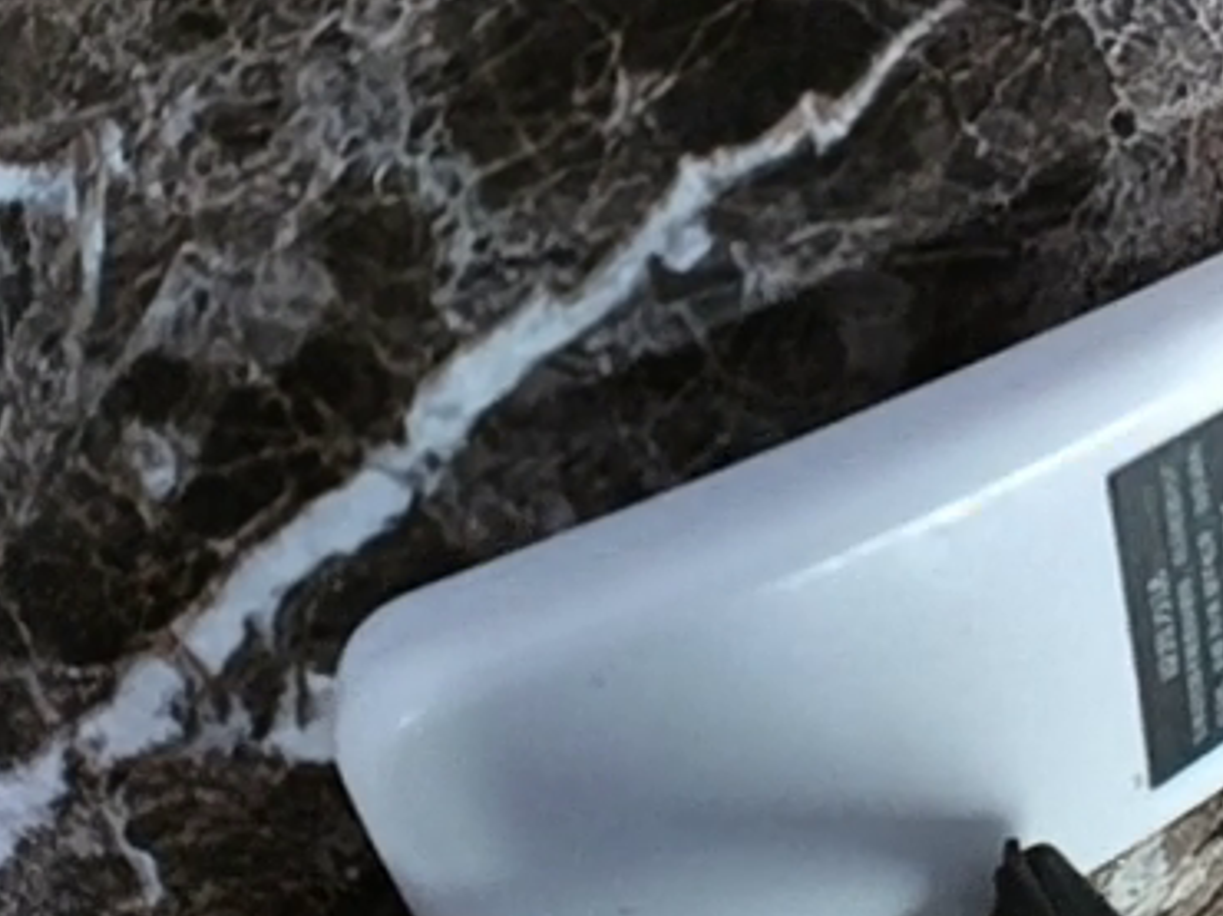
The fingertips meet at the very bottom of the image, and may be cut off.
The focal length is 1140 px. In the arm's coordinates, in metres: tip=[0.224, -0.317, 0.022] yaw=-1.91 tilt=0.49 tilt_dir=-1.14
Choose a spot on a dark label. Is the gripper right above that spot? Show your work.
Dark label: at (1184, 500)
Spot straight below the gripper: (717, 910)
Error right in the image: about 0.040 m
Error up in the image: about 0.035 m
Image right, in the arm's axes = (cos(yaw), sin(yaw)) = (cos(-1.91), sin(-1.91)) = (-0.333, -0.943)
Image up, in the arm's axes = (-sin(yaw), cos(yaw)) = (0.943, -0.333)
Move = error right * image right + error up * image up = 0.040 * (-0.333, -0.943) + 0.035 * (0.943, -0.333) = (0.020, -0.049) m
Target = tip + move = (0.224, -0.317) + (0.020, -0.049) = (0.244, -0.366) m
Length of the move = sqrt(0.020^2 + (-0.049)^2) = 0.053 m
Lined up (within 0.02 m)? 0.053 >= 0.02, so no
